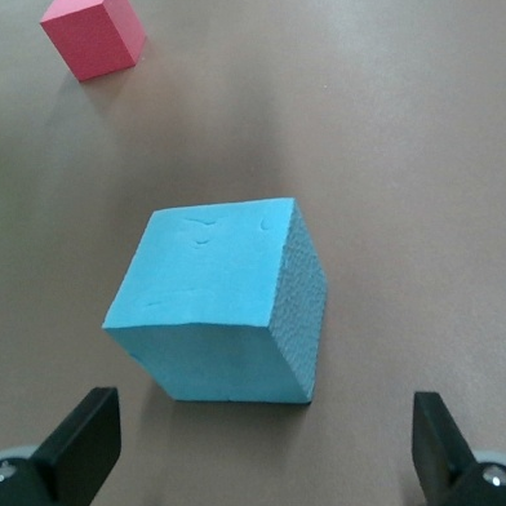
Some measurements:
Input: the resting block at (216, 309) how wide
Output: 8.7 cm
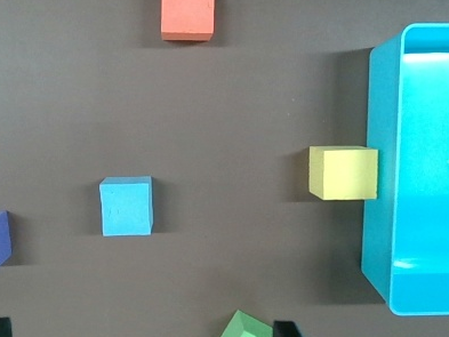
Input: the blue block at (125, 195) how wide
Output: 6.1 cm
